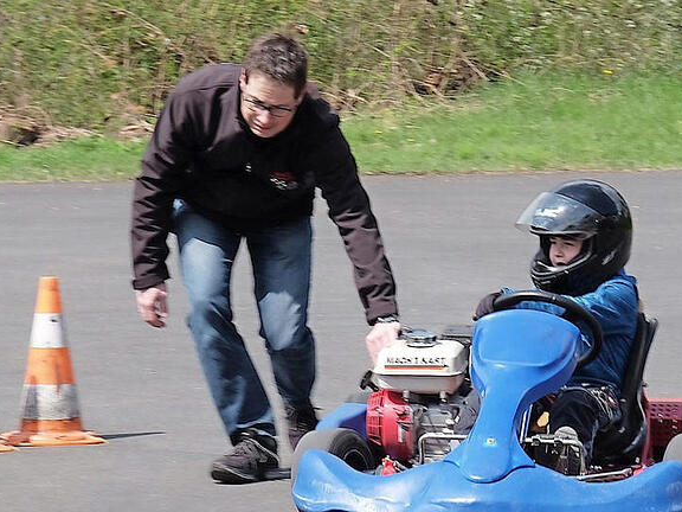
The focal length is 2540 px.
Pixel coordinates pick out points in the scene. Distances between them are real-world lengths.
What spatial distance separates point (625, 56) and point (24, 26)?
7822mm

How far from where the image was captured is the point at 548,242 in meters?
8.59

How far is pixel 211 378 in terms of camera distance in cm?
941

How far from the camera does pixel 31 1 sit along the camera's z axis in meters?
33.4

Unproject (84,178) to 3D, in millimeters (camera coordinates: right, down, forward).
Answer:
(-2576, -779, 25507)

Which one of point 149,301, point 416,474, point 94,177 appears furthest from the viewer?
point 94,177

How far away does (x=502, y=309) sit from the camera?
8072mm

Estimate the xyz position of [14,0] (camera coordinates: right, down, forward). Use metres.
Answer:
(-4.29, -3.35, 33.37)

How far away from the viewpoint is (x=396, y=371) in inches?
330

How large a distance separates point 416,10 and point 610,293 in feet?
81.6

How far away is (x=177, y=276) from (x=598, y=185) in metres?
9.32

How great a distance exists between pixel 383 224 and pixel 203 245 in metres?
11.3

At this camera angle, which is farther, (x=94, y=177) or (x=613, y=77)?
(x=613, y=77)

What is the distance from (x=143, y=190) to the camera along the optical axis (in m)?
9.23

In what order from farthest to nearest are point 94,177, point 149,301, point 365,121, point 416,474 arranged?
point 365,121, point 94,177, point 149,301, point 416,474

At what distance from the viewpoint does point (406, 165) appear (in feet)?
84.8

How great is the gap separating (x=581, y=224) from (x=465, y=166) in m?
17.5

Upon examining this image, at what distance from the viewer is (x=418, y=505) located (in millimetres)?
7123

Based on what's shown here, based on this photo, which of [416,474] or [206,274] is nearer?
[416,474]

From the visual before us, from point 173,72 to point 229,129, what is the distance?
23.8 metres

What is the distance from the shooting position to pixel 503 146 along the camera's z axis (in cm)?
2745

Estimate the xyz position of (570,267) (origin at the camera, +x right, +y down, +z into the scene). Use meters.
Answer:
(0.76, 0.04, 8.41)
